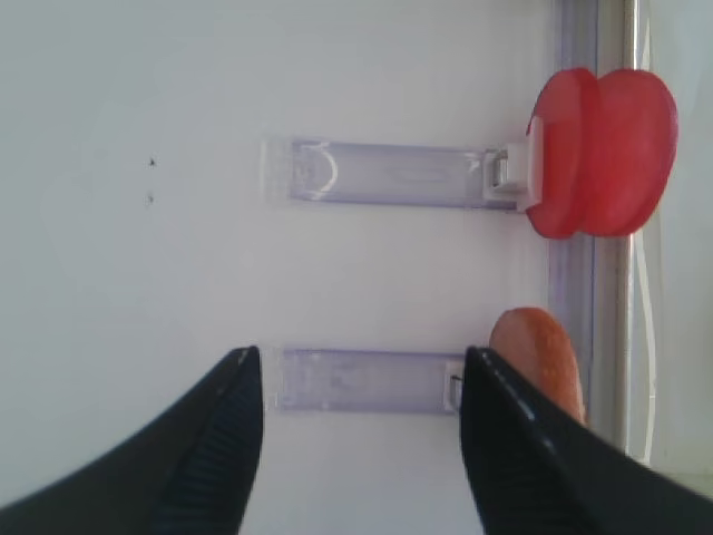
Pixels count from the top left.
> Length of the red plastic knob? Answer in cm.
8cm end to end.
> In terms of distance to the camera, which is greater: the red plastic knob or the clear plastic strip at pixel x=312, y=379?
The clear plastic strip, it's more distant.
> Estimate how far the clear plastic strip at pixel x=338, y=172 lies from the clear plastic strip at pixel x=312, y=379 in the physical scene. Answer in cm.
It comes to 12cm.
